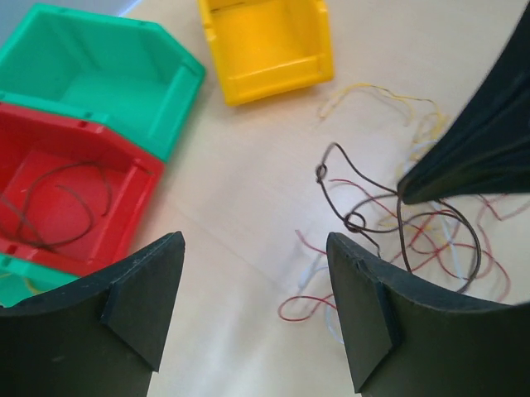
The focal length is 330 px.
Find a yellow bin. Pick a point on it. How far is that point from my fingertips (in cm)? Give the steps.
Where the fingertips would meet: pixel (254, 238), depth ≈ 14.9 cm
Yellow bin: pixel (269, 45), depth ≈ 39.1 cm
Forward = object depth - fingertip depth = 39.1 - 14.9 = 24.2 cm
Right of the fingertips ≈ 0.8 cm
Down from the fingertips ≈ -20.8 cm
Distance = sqrt(forward^2 + right^2 + down^2) = sqrt(24.2^2 + 0.8^2 + (-20.8)^2) = 31.9 cm
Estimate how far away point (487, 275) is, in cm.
28.4
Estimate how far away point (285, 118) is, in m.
0.355
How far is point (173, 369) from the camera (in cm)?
26.9
